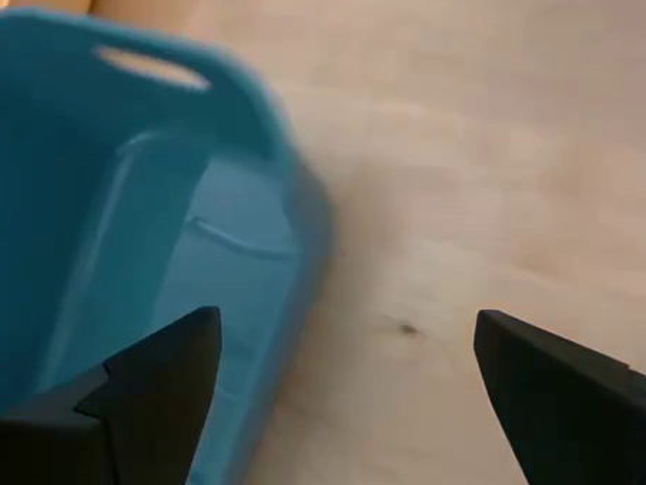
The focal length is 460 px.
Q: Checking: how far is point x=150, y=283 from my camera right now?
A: 20.5 cm
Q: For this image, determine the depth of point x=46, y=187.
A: 19.3 cm
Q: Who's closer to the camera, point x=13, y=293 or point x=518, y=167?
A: point x=518, y=167
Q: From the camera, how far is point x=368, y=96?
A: 18.6 cm
